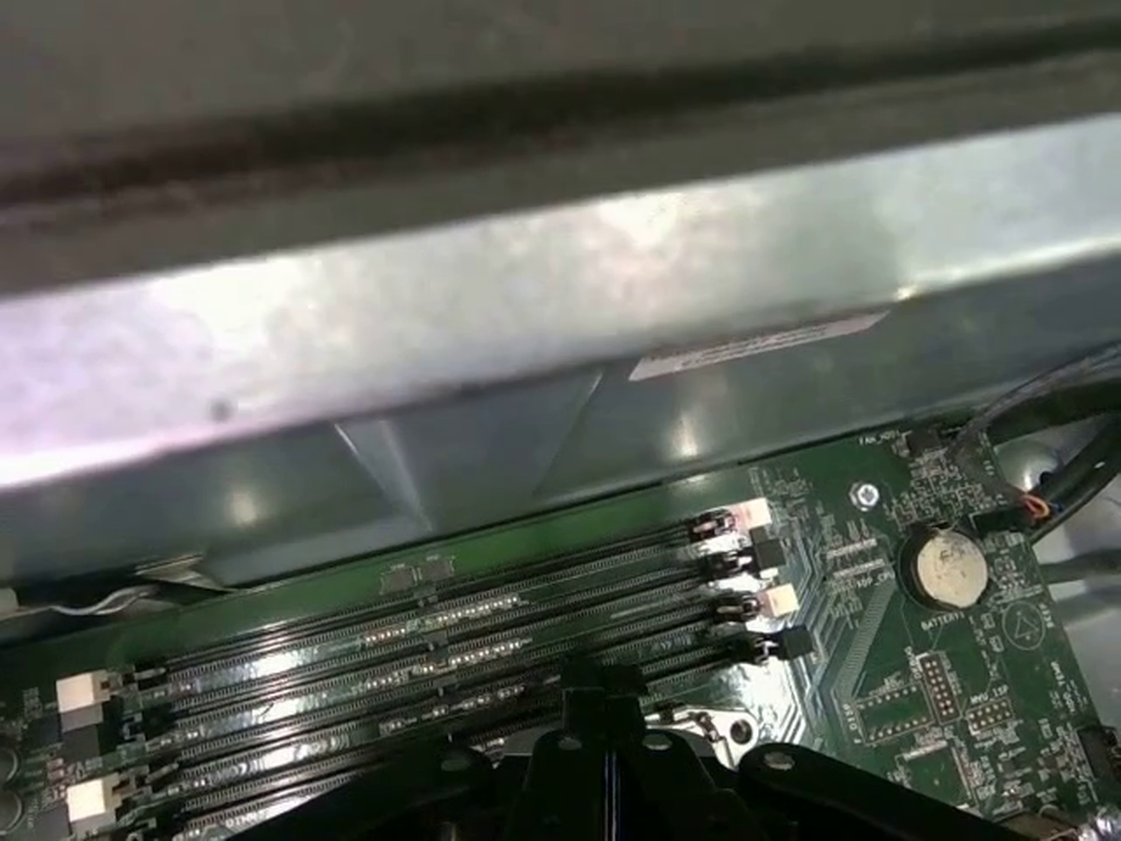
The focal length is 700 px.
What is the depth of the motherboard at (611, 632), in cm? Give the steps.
Actual span: about 26.0 cm
Edges: (24, 646), (1055, 622)
Apparent span = sqrt((1055 - 24)^2 + (646 - 622)^2) = 1031 px
Depth = focal length * actual span / apparent span = 700 * 26.0 / 1031 = 17.7 cm
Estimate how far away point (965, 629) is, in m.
0.18
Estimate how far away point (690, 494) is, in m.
0.18
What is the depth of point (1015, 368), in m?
0.16
